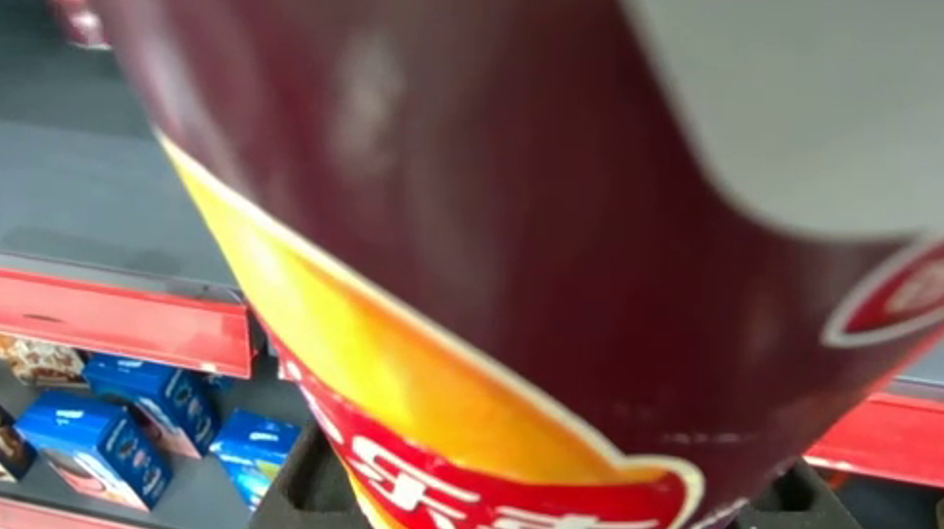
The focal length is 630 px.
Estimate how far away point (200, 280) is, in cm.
34.1
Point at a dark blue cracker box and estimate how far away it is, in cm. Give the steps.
Position in the image: (79, 430)
Endpoints: (44, 392), (154, 502)
Size in pixels = √((154 - 44)² + (502 - 392)²) = 156 px
Physical size ≈ 15.9 cm
Distance = focal length · physical size / size in pixels = 630 · 15.9 / 156 = 64.2 cm
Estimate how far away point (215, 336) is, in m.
0.339
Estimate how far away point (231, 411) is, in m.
0.702
